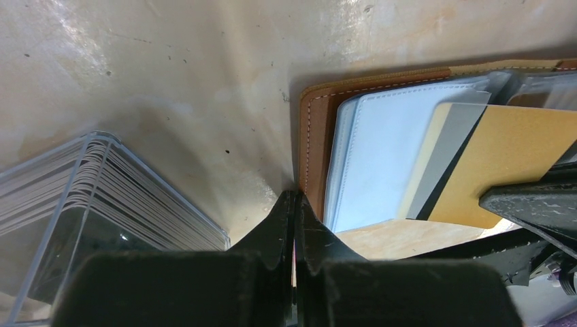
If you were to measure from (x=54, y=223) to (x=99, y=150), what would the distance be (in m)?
0.03

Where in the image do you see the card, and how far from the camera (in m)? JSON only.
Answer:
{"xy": [517, 160], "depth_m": 0.130}

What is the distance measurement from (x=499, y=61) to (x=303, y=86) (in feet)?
0.26

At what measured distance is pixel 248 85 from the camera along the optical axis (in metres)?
0.10

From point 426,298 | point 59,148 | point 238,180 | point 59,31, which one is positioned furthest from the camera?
point 238,180

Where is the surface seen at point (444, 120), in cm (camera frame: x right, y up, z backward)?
(6.1, 1.8, -11.9)

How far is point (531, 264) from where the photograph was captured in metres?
0.31

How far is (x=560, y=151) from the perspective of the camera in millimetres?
123

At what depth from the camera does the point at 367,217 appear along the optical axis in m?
0.17

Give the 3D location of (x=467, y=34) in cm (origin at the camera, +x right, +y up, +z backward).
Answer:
(6.2, 4.6, -10.4)

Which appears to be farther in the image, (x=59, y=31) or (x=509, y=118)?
(x=509, y=118)

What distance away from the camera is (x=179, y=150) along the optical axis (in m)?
0.11

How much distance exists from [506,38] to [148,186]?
0.479 ft

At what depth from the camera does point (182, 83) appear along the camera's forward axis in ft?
0.31

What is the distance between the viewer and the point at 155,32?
0.272ft

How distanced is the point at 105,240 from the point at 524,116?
0.503 feet

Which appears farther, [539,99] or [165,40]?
[539,99]

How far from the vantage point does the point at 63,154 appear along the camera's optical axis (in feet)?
0.32
